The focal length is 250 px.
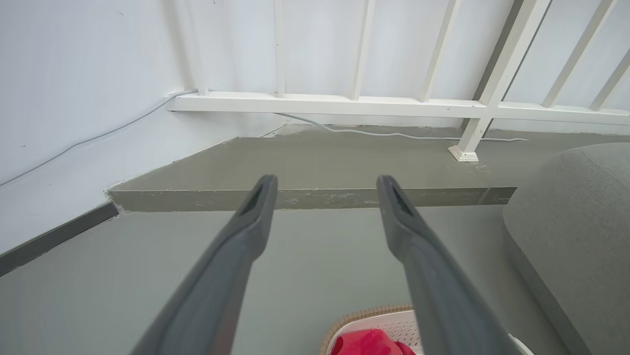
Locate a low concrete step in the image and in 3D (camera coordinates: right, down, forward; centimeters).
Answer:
(308, 197), at (-1.6, 5.4, 67.6)

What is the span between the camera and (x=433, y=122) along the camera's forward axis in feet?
3.11

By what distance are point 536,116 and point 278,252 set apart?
0.84 meters

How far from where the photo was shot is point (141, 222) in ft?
2.10

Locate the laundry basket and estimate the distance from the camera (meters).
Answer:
(370,310), 0.373 meters

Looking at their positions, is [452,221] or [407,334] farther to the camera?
[452,221]

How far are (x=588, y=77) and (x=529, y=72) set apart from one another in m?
0.24

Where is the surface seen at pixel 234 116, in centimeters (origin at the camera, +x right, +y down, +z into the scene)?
(-25.2, -19.1, 78.3)

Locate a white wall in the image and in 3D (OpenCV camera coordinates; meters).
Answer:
[66, 68], at (-0.458, -0.199, 0.434)

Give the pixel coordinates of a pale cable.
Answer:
[390, 135]

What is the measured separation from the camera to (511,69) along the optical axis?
2.054 feet

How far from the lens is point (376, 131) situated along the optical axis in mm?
912

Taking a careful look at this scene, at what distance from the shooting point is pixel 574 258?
1.317 feet

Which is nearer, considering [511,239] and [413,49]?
[511,239]

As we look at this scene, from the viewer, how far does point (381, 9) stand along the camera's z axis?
0.73 m

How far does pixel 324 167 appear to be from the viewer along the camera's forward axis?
73.9cm

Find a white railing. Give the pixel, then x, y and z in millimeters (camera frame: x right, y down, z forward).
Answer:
(349, 101), at (91, -199, 650)

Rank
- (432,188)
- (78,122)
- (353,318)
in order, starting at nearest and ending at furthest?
(353,318)
(78,122)
(432,188)

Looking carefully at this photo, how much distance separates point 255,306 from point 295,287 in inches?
3.44

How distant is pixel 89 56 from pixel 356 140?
0.71 m

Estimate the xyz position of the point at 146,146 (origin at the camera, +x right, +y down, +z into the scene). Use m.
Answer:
(-0.423, -0.079, 0.623)

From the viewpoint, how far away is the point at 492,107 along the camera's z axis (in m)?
0.69
